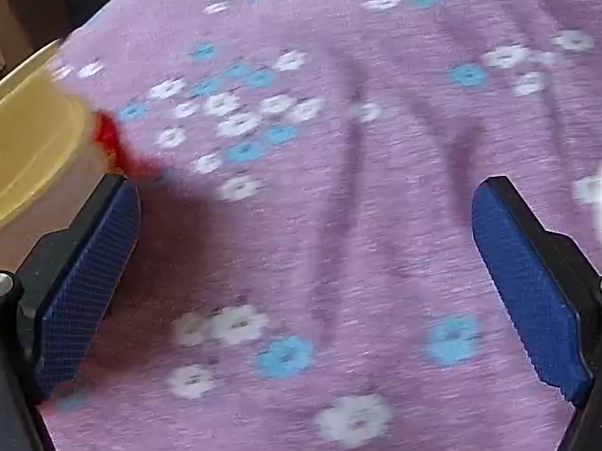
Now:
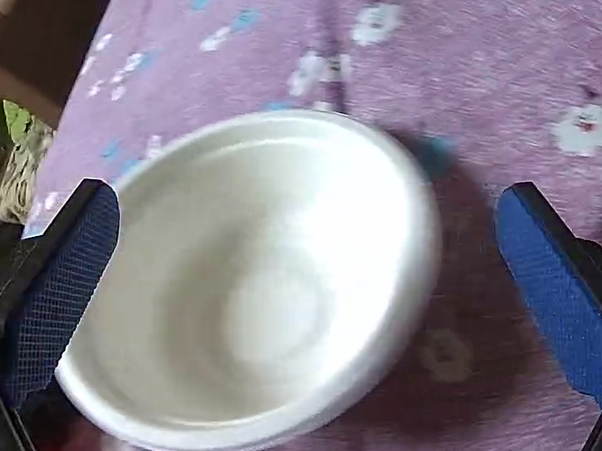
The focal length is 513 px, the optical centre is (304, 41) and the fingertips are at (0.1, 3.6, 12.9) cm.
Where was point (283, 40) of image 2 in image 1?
[473, 26]
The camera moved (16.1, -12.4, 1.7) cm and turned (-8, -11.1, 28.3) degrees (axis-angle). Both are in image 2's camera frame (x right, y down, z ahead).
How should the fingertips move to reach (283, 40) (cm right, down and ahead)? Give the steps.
In image 1: (473, 26)
Lens distortion: small
Without the rotation = (473, 26) rotated by (8, 11.1, -28.3) degrees = (544, -162)
Disparity in x = 544 - 283 = 261 px
Pixels from centre = 544 - 304 = 240 px
Depth = (focal length * move right - pixels from centre * move ahead) / disparity = (513 * 16.1 - 240 * 1.7) / 261 = (8259.3 - 408) / 261 = 7851.3 / 261 = 30.1 cm
Right of the camera = (x - centre x) * depth / focal length = (283 - 304) * 30.1 / 513 = -1.2 cm
Down from the camera = (y - centre y) * depth / focal length = (40 - 41) * 30.1 / 513 = -0.1 cm
From the fingertips = (right, down, depth) - fingertips = (-1.2, -0.1, 30.1) - (0.1, 3.6, 12.9) = (-1.3, -3.7, 17.2) cm
Between the fingers? no
